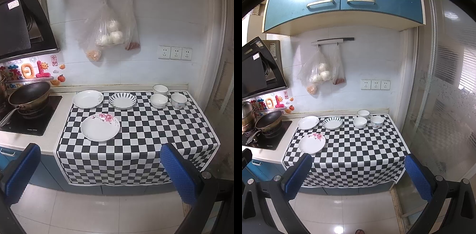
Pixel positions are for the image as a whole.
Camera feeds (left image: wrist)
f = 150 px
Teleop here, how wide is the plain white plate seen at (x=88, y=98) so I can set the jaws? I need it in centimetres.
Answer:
Best guess: 20.5 cm.
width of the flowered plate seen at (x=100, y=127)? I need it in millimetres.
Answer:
Roughly 201 mm.
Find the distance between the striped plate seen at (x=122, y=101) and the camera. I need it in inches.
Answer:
It's 37.0 in away.
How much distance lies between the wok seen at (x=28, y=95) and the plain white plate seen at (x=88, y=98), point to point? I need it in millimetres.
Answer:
Roughly 425 mm in a straight line.
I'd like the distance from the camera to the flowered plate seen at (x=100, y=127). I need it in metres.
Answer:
0.770 m or so.
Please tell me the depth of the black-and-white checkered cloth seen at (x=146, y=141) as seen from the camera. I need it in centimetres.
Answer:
Its depth is about 66.4 cm.
